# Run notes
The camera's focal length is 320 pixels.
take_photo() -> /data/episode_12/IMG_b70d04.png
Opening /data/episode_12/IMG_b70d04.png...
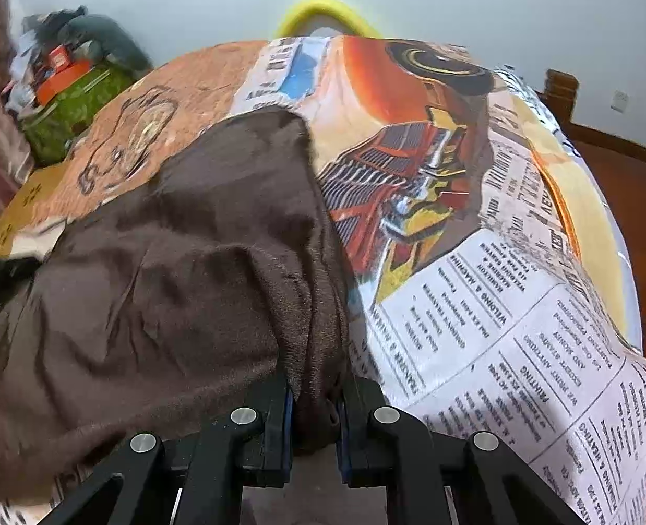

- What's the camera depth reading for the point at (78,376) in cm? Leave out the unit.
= 13.9
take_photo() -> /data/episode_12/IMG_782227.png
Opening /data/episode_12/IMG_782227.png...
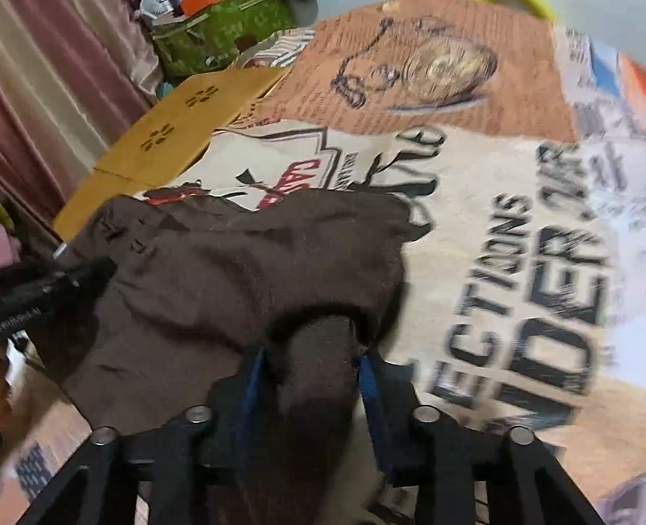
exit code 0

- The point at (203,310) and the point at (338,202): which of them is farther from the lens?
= point at (338,202)
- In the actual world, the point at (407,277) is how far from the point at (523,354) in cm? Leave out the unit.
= 6.5
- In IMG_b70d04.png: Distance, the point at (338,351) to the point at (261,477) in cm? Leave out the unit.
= 6.2
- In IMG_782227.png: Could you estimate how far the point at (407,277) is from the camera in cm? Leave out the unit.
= 14.9
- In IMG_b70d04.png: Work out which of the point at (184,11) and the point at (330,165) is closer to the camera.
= point at (330,165)
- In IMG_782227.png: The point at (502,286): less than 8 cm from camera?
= no
